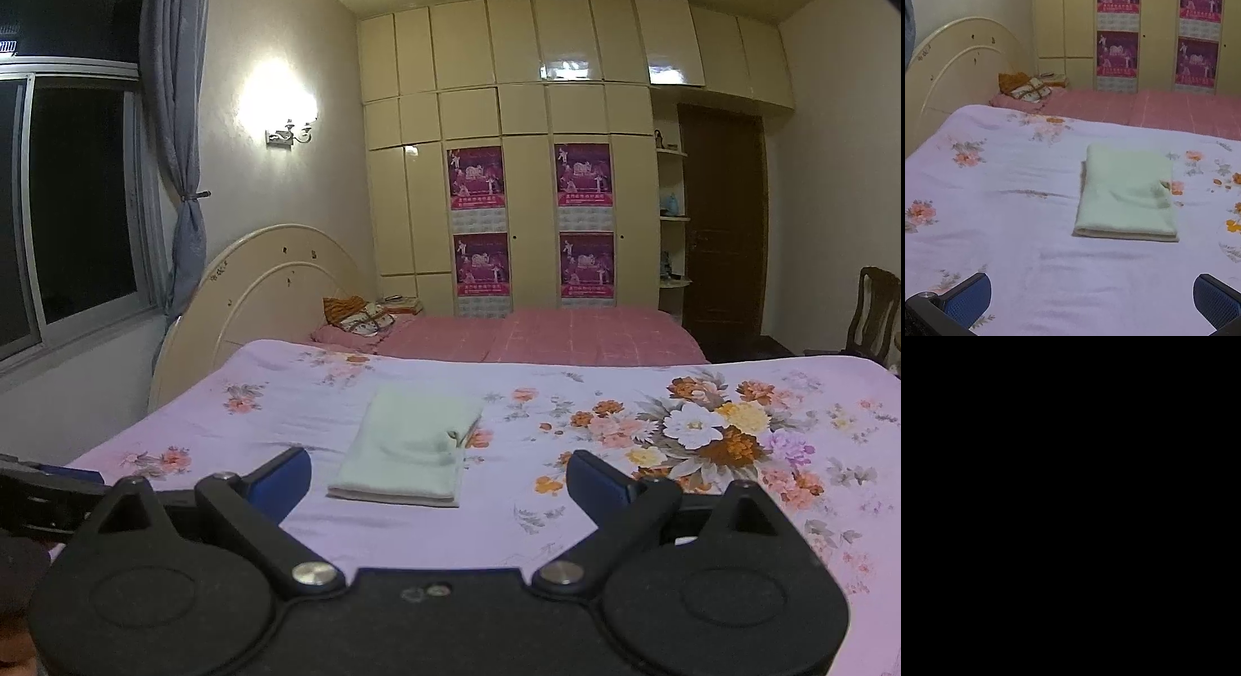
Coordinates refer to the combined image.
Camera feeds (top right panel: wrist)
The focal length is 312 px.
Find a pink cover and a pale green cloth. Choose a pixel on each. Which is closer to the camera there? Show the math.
Pink cover: pixel (1158, 110), depth ≈ 190.4 cm
Pale green cloth: pixel (1125, 196), depth ≈ 61.6 cm
Depths: 61.6 < 190.4
Closer: pale green cloth
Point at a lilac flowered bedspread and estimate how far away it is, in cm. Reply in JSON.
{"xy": [993, 239], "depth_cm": 52.9}
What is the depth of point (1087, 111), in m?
2.033
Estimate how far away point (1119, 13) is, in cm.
244.5
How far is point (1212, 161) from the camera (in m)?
0.787
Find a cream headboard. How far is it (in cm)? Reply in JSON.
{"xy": [953, 82], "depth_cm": 151.6}
